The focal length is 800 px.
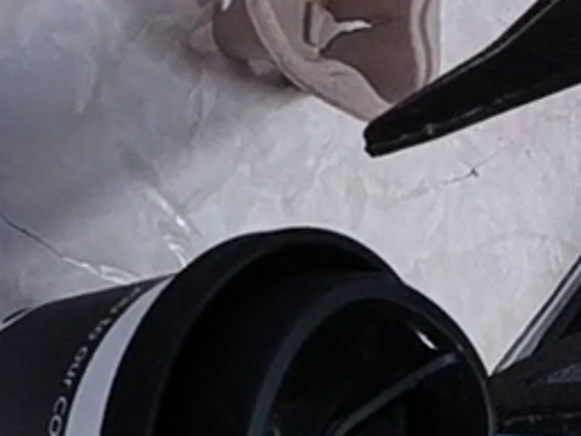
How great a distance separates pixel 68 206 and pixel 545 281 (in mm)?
310

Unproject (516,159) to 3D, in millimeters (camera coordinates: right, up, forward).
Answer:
(128, 34, 442)

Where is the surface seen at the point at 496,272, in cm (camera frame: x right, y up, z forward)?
(10.9, -2.7, 41.3)

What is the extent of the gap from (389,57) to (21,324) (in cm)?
18.9

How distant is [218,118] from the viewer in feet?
0.94

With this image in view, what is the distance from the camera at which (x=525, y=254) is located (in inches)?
17.26

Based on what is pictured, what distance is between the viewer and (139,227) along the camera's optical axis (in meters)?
0.26

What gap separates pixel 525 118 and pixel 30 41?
0.31 meters

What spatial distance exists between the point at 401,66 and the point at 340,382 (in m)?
0.20

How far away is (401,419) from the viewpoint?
0.14 metres

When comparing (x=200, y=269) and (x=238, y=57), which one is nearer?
(x=200, y=269)

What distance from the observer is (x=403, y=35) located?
0.31 m

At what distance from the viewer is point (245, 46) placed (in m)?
0.28

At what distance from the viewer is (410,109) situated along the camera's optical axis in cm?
15.0

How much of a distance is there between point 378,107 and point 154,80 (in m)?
0.08

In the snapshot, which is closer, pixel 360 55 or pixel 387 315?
pixel 387 315

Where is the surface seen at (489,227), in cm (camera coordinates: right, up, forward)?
(10.5, -0.4, 41.2)

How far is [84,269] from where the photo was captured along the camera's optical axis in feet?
0.79

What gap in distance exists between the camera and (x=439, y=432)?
0.15 metres
